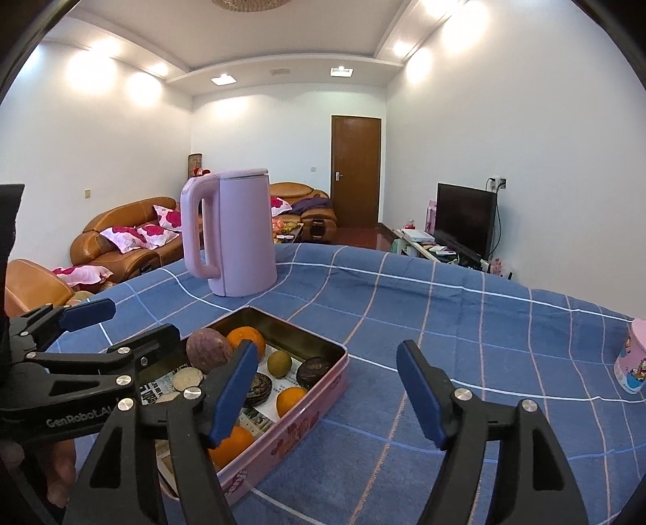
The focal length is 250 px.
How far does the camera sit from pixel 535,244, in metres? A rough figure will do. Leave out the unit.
1.03
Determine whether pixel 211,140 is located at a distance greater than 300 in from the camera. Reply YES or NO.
NO
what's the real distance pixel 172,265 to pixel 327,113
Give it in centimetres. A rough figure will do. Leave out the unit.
425
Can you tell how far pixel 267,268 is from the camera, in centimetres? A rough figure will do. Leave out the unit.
44
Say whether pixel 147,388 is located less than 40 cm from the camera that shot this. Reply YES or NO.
YES
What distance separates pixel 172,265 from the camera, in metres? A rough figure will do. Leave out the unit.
0.46
